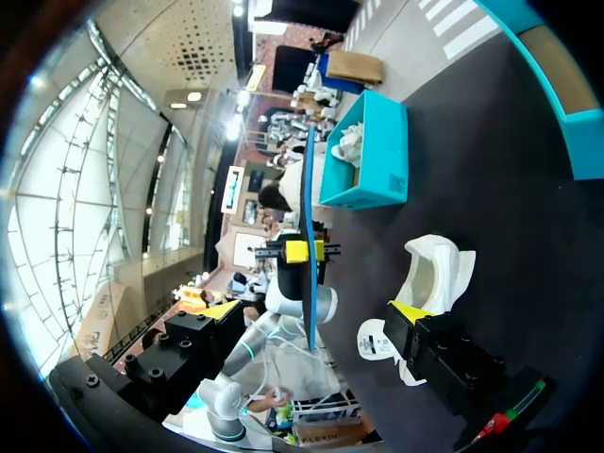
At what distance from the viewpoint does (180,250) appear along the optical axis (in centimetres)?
579.6

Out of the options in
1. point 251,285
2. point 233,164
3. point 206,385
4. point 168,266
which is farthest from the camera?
point 233,164

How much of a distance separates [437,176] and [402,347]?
0.396 meters

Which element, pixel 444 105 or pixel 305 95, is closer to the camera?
pixel 444 105

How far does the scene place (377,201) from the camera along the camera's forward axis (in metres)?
0.527

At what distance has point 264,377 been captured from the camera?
0.727 meters

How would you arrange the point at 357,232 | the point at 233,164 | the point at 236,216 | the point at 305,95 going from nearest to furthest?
the point at 357,232 < the point at 305,95 < the point at 233,164 < the point at 236,216

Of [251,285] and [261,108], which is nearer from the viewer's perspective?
[251,285]

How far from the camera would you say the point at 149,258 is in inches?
171.31

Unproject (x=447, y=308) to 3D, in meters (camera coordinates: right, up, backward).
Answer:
(0.213, -0.122, -0.252)

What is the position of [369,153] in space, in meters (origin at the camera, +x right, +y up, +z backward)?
(0.126, 0.185, -0.429)

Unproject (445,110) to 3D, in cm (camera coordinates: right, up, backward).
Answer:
(29.4, 27.4, -31.4)

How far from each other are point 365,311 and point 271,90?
646.3 cm

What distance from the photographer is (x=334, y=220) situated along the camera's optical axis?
101.0 cm

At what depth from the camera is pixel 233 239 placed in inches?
265.36

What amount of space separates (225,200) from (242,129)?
2.535 metres

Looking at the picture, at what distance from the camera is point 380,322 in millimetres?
288

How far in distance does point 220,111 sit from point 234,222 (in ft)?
12.787

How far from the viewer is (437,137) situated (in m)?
0.353

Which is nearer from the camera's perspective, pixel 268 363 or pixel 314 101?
pixel 268 363

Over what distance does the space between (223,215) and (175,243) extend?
2.061 meters

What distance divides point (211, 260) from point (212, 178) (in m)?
3.028

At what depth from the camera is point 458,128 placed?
11.34 inches
